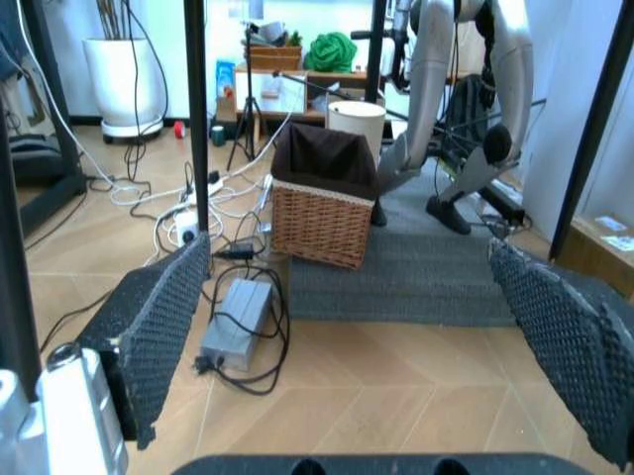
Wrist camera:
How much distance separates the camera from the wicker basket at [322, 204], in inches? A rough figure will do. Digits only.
37
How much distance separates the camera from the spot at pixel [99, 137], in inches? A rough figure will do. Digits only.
92
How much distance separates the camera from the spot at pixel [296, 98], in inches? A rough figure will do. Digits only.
87
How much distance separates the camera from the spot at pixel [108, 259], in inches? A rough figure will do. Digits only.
48
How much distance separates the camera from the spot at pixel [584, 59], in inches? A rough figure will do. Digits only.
53
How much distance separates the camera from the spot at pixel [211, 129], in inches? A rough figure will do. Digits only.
91
